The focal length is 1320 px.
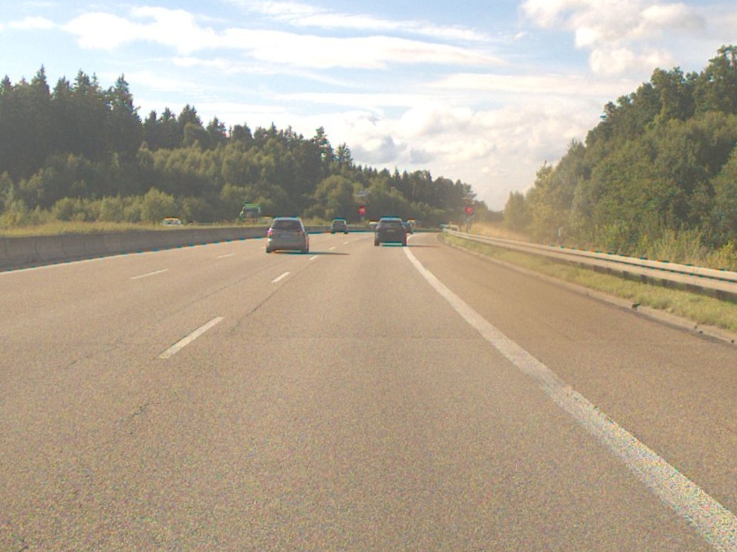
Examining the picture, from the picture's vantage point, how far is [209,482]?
773cm

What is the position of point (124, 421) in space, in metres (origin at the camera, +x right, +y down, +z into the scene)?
(-1.82, 1.03, 9.89)

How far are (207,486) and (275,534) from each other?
1209 millimetres

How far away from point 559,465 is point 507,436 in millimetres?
1028

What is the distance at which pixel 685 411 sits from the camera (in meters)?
10.7

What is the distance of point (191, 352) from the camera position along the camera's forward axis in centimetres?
1495

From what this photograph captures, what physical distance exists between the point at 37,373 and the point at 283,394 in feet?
9.48

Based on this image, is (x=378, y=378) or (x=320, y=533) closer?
(x=320, y=533)

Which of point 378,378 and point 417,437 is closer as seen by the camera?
point 417,437

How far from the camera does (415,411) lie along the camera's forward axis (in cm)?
1055

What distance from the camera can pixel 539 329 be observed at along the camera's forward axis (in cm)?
1895

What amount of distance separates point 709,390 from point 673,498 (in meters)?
4.92

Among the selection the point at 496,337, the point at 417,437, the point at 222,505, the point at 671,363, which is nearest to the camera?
the point at 222,505

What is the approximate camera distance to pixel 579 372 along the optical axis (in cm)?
1347

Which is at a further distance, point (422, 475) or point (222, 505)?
point (422, 475)

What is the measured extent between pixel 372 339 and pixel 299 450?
8105 millimetres

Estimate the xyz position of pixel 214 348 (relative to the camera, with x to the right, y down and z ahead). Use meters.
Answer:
(-1.81, 0.81, 15.45)

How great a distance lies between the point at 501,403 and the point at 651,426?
1.51m

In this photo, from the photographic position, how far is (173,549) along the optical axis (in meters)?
6.20

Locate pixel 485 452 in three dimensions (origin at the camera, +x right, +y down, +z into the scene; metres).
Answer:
(0.77, 1.11, 8.73)

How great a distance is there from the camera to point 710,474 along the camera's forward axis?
8.19 m

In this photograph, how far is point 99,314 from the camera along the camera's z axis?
2073cm

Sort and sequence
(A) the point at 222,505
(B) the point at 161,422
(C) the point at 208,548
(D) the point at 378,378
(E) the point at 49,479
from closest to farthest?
(C) the point at 208,548
(A) the point at 222,505
(E) the point at 49,479
(B) the point at 161,422
(D) the point at 378,378
